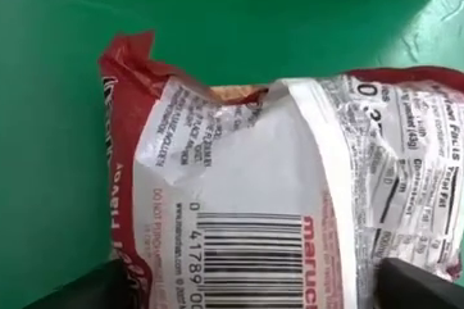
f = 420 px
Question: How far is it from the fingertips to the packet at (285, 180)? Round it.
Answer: 3 centimetres.

